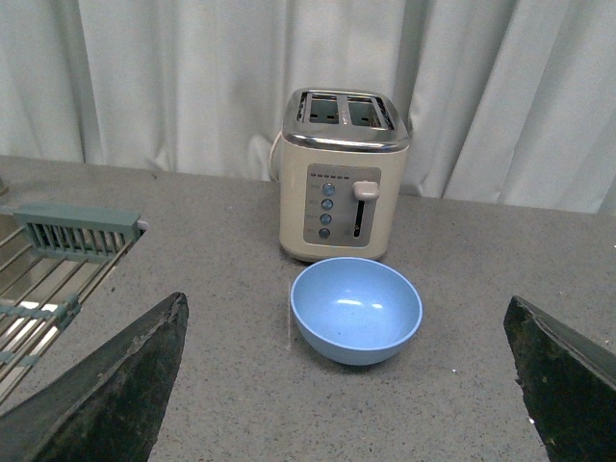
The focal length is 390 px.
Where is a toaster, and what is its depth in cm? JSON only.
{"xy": [347, 209], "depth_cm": 46.3}
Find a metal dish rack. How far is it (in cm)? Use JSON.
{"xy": [63, 249], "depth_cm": 62.7}
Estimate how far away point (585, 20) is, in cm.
54.6
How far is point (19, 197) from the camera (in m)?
0.66
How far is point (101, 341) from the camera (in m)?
0.40
